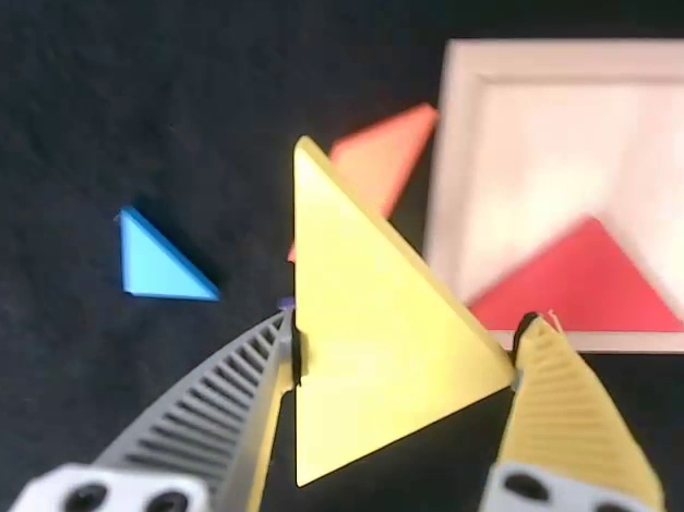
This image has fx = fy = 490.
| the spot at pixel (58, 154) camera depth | 171 mm. |
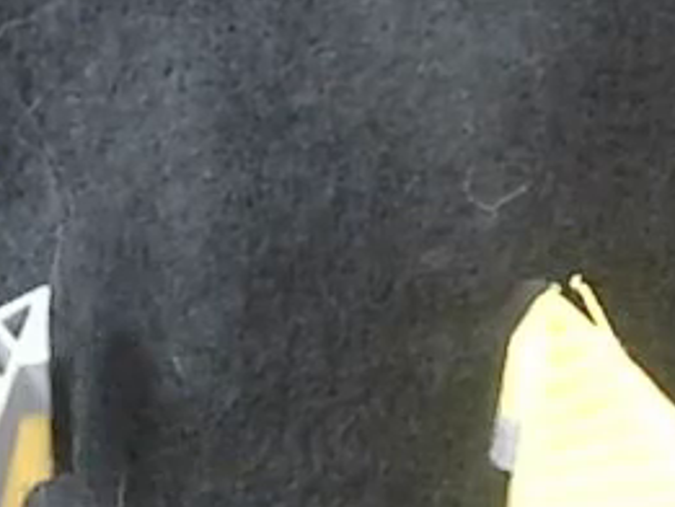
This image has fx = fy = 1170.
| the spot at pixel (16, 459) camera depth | 106 mm. |
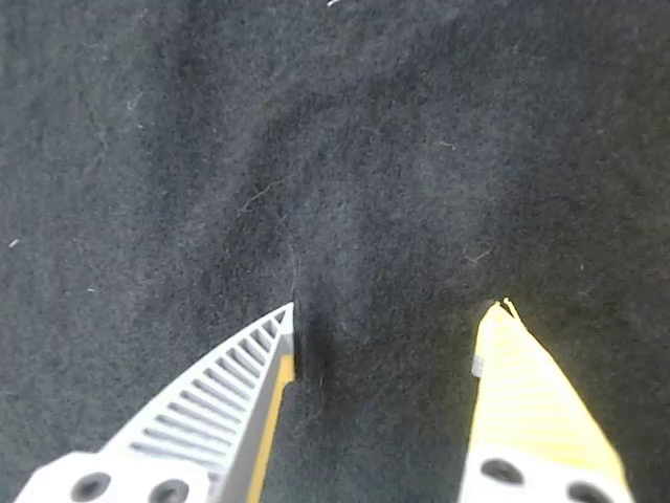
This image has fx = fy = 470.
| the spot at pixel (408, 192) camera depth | 130 mm. |
